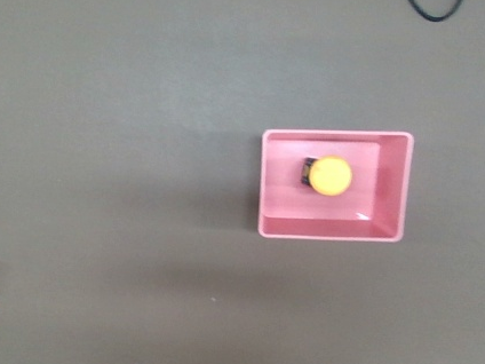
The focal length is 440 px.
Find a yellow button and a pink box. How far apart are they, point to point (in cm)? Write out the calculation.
Yellow button: at (331, 174), depth ~ 42.3 cm
Pink box: at (370, 212), depth ~ 51.3 cm
Difference across the image ~ 8.1 cm
Depth difference = 51.3 - 42.3 = 9.0 cm
Straight-line distance = sqrt(difference across the image**2 + depth difference**2) = sqrt(8.1**2 + 9.0**2) = 12.1 cm
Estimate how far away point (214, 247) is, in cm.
53.8
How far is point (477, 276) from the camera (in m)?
0.519
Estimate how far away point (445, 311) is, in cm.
53.0
